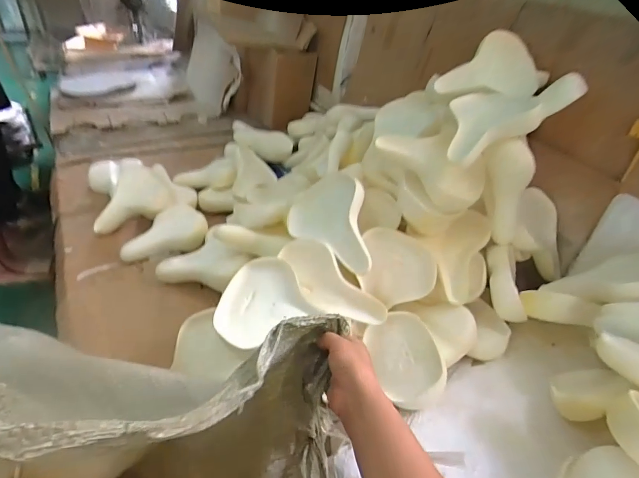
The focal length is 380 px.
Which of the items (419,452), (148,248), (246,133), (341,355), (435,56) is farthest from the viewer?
(246,133)

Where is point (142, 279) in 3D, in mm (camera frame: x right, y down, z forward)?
(-480, 109, 1038)

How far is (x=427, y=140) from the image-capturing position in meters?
0.908

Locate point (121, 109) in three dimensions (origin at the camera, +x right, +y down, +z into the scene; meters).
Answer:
(-0.919, -0.602, 1.780)

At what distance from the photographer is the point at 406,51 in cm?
139.4

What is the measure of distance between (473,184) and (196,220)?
0.775 metres

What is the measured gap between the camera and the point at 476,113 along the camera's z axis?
31.97 inches

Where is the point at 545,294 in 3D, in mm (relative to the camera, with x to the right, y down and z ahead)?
(528, 130, 900)

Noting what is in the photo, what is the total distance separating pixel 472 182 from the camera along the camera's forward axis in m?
0.825

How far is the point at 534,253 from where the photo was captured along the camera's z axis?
94.7cm

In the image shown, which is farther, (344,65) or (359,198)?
(344,65)

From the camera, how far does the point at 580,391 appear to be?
25.30 inches

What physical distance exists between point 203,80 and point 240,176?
104.2 centimetres

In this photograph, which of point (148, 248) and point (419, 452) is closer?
point (419, 452)

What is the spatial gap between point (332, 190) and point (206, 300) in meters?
0.448

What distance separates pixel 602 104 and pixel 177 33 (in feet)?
7.739

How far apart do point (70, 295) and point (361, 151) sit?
0.864m

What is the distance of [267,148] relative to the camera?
5.001 feet

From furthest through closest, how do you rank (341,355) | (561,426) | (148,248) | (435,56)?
(435,56), (148,248), (561,426), (341,355)

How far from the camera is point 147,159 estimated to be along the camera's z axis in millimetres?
1537

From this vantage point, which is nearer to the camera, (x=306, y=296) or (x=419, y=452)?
(x=419, y=452)

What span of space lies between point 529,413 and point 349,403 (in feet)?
1.612

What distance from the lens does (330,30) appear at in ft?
5.514
